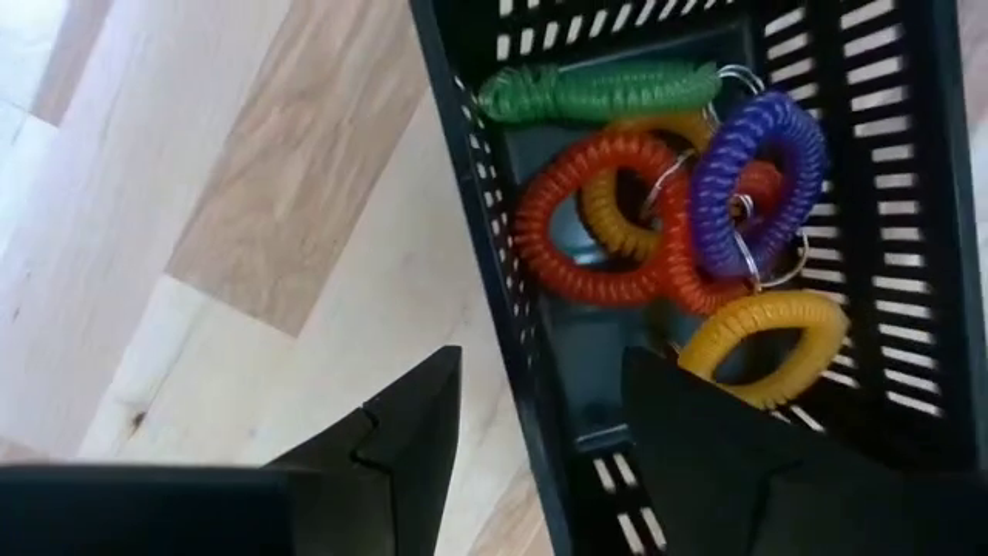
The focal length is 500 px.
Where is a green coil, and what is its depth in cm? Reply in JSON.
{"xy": [629, 90], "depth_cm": 14.0}
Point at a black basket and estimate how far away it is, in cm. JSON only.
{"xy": [859, 54], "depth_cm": 12.3}
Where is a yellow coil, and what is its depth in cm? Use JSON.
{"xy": [777, 309], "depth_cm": 14.0}
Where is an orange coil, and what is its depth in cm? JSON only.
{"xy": [615, 149], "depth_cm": 14.2}
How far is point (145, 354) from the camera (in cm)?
16.2
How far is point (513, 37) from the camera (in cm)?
13.4
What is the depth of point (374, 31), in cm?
15.3
